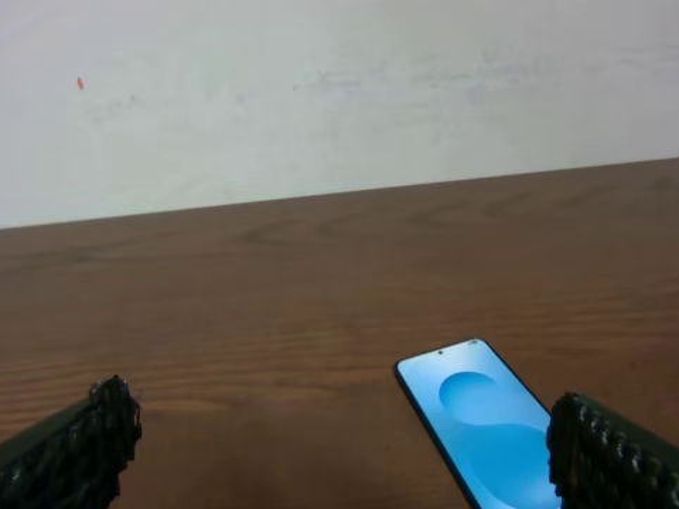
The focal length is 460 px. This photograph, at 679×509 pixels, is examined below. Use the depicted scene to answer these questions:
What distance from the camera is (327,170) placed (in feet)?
2.004

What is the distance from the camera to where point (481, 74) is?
1.898 feet

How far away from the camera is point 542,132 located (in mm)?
629

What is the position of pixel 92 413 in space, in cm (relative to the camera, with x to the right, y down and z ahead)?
(-4.7, 3.0, 8.7)

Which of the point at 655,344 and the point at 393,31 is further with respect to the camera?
the point at 393,31

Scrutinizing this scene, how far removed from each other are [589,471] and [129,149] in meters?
0.590

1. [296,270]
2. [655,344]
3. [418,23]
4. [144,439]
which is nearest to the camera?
[144,439]

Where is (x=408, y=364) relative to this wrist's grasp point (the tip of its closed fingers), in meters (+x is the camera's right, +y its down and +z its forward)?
(0.050, 0.045, 0.237)

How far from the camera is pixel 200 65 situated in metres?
0.527

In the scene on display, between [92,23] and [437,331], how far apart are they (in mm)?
483

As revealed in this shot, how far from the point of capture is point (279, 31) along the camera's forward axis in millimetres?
522

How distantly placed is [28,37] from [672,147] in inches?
33.54

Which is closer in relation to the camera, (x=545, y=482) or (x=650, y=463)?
(x=650, y=463)

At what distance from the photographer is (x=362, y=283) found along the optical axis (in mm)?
437

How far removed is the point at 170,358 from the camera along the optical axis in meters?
0.362

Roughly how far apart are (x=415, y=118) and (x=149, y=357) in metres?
0.425

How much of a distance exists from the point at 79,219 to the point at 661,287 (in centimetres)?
65.7

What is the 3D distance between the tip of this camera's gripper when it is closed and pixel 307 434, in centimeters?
21.6

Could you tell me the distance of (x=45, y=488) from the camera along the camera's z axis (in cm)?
7.4

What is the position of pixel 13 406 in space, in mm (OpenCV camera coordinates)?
(-234, 109, 327)

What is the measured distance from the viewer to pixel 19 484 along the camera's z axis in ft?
0.222

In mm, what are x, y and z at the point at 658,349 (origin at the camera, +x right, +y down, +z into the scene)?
(239, 72, 340)

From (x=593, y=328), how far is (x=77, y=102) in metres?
0.582

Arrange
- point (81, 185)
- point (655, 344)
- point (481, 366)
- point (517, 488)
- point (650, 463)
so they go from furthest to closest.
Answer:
point (81, 185) > point (655, 344) > point (481, 366) > point (517, 488) > point (650, 463)

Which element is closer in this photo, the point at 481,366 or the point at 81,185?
the point at 481,366

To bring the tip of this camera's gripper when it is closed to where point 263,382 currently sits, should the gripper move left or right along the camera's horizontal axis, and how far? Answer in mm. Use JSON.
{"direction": "left", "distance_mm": 55}

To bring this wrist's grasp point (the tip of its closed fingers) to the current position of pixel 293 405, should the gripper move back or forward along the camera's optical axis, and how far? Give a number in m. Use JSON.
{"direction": "forward", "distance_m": 0.220}
